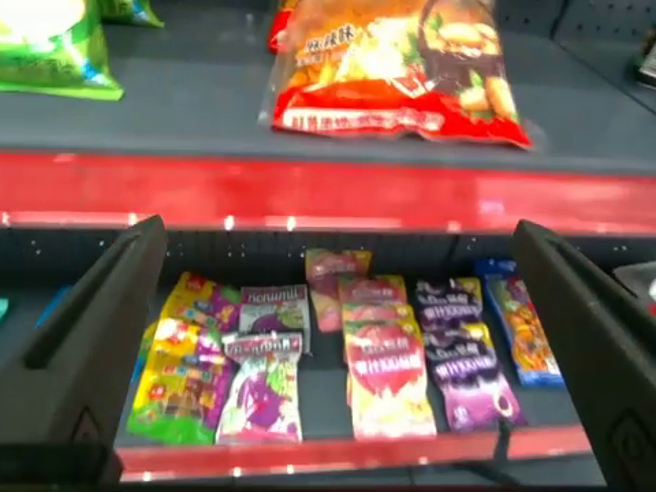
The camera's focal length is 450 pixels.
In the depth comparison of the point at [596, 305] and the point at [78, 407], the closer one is the point at [78, 407].
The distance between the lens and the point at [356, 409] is 59.3 centimeters.
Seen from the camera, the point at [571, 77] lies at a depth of 45.2 centimeters.
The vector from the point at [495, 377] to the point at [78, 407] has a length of 66.3 centimeters.
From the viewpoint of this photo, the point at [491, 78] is 30.4 centimeters away.
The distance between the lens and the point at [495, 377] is 65.3 centimeters.
